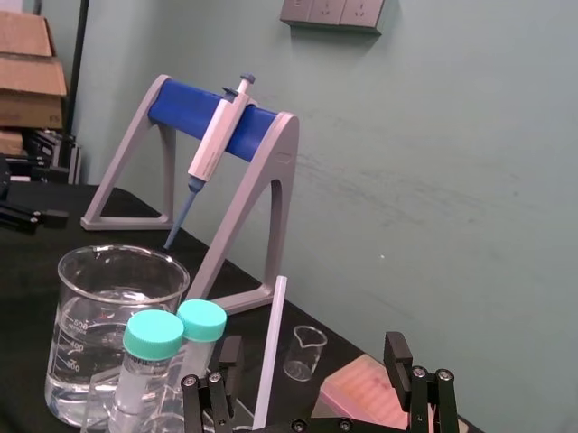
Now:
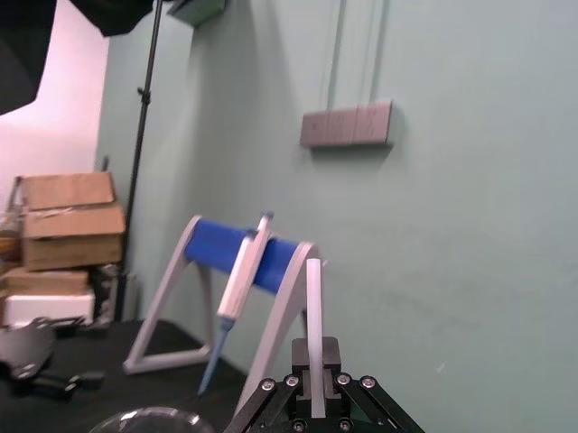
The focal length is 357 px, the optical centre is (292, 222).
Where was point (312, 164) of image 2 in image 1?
[291, 44]
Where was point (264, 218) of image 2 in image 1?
[244, 82]
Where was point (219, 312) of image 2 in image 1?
[190, 172]
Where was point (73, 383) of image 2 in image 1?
[36, 218]
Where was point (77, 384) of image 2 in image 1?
[39, 220]
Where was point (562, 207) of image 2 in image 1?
[526, 122]
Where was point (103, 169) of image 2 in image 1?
[35, 12]
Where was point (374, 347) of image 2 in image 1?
[325, 235]
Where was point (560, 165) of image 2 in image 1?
[537, 80]
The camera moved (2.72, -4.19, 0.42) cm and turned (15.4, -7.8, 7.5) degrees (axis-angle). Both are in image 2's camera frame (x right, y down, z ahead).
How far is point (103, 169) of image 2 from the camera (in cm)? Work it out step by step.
Match in image 1: (35, 12)
Lens distortion: small
With the camera's turn undone = (35, 12) rotated by (-15.4, 7.8, -7.5) degrees = (107, 162)
Disparity in y = 162 − 169 = -7 px, too small to triangulate
Depth by eye ≈ 230.8 cm
